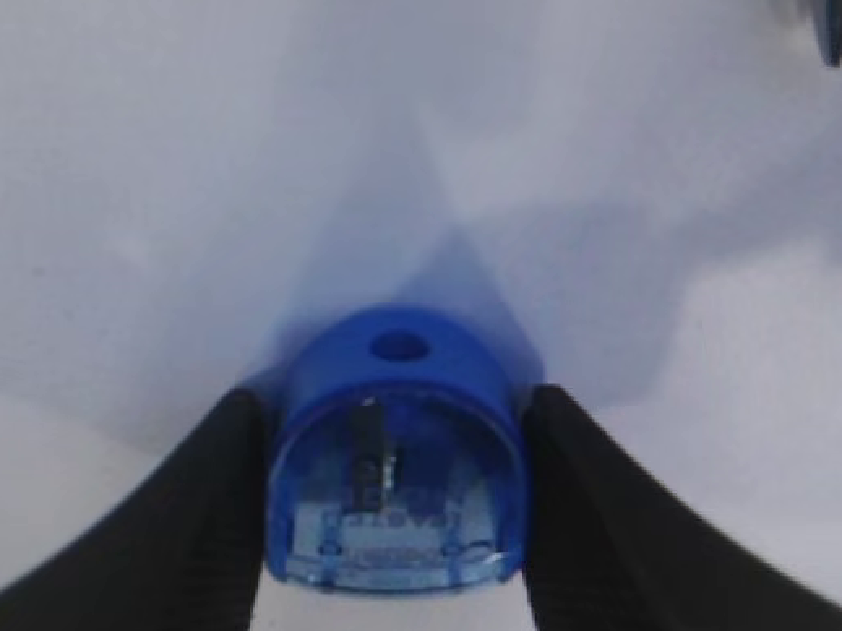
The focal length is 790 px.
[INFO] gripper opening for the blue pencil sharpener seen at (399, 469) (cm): 3.2
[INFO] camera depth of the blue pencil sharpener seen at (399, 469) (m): 0.103
